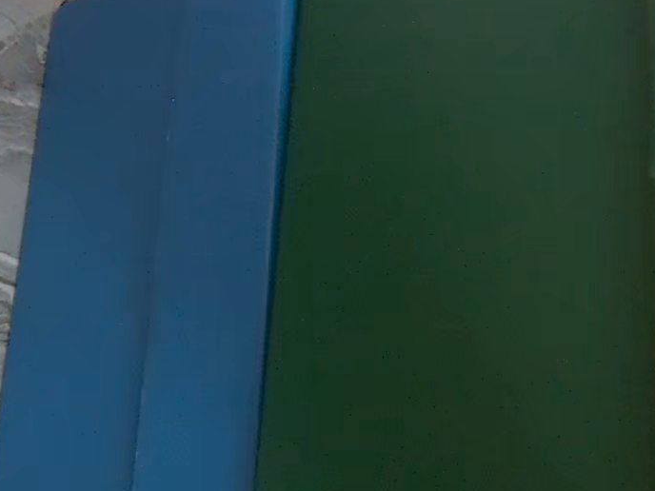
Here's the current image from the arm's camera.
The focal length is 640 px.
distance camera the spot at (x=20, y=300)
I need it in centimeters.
The spot at (x=20, y=300) has a depth from the camera of 21.9 centimeters.
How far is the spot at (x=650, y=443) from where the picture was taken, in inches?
From the viewpoint of this photo, the spot at (x=650, y=443) is 4.3 inches away.
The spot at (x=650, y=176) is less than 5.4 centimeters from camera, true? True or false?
false
